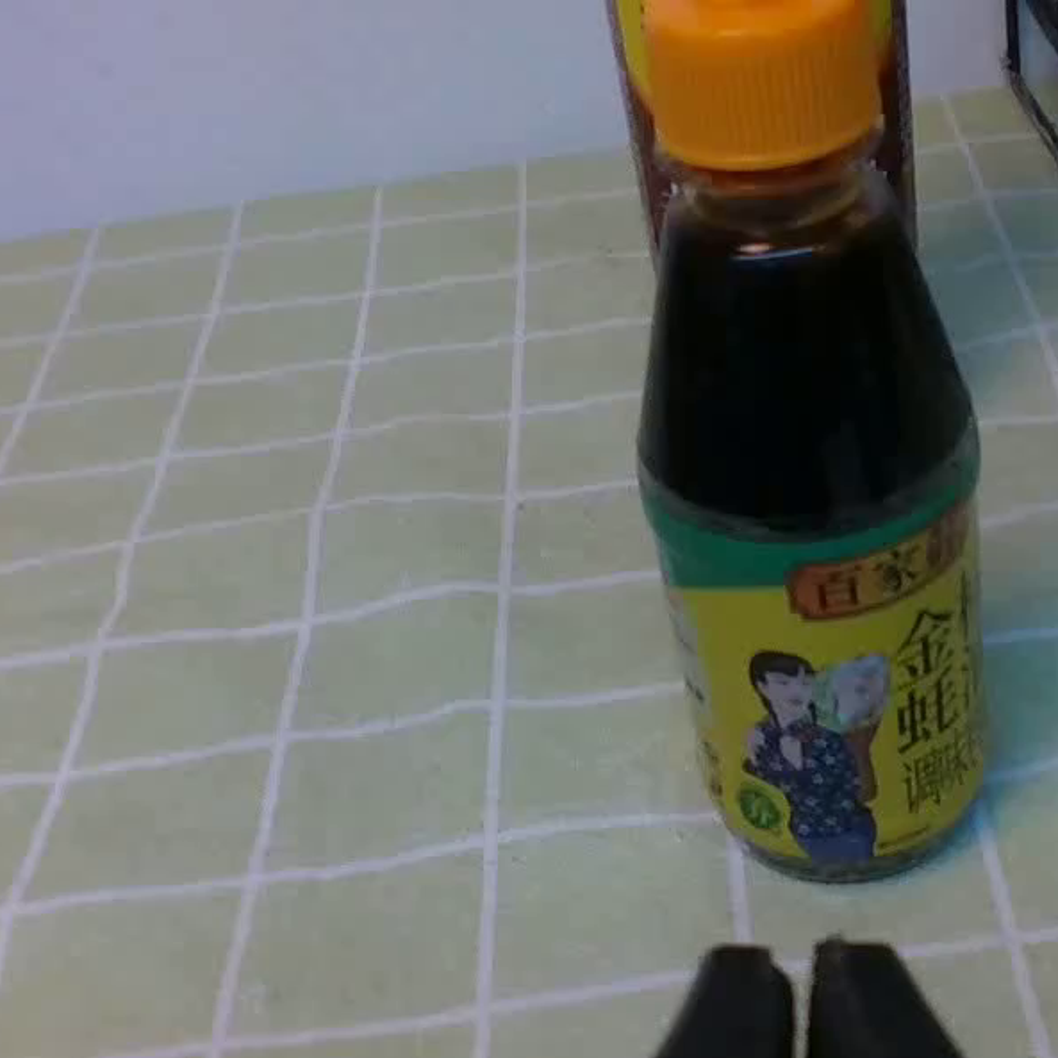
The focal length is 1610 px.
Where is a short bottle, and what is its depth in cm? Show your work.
Position in the image: (819, 500)
Endpoints: (637, 444), (977, 434)
Size in the image = √((977 − 637)² + (444 − 434)²) = 340 px
Real size ≈ 5.3 cm
Distance = focal length × real size ÷ size in the image = 1610 × 5.3 ÷ 340 = 25.1 cm
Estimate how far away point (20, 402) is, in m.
0.47
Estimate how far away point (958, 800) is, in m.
0.30
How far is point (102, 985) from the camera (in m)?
0.30
